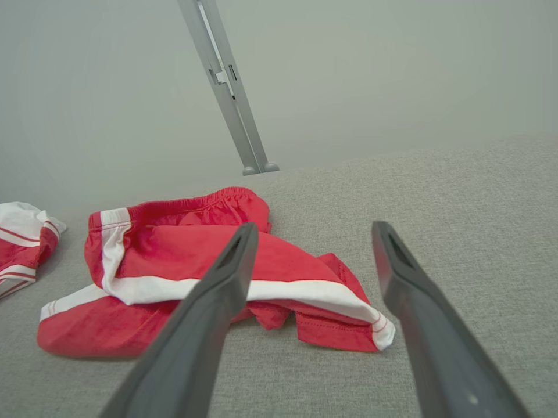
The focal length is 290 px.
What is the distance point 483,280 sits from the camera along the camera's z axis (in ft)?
0.675

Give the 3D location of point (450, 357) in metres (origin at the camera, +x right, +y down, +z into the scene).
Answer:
(0.037, 0.032, 0.058)

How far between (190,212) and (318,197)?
0.157 m

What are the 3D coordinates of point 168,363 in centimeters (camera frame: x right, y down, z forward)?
(-2.2, 3.2, 6.0)

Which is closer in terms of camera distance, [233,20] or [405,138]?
[233,20]

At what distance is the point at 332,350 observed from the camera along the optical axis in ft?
0.654

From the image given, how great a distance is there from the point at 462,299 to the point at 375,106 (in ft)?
1.940

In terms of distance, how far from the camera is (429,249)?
0.795 ft

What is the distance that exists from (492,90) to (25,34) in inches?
44.49

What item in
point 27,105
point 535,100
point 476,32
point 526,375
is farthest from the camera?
point 27,105

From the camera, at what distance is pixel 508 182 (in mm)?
288

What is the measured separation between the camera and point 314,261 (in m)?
0.219

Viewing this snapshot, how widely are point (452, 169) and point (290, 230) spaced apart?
0.705 feet

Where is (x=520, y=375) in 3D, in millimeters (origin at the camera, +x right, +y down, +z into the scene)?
(143, 99, 154)

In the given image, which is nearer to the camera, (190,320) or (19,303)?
(190,320)

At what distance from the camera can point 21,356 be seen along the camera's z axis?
284 mm

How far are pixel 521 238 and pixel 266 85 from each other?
2.056 ft

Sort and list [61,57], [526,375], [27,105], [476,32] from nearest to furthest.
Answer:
[526,375] < [476,32] < [61,57] < [27,105]

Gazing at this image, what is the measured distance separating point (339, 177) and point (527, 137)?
0.271 meters

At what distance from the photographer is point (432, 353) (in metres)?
0.061

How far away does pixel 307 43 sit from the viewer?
635 mm

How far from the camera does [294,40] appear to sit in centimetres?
63.6

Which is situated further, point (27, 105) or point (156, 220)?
point (27, 105)
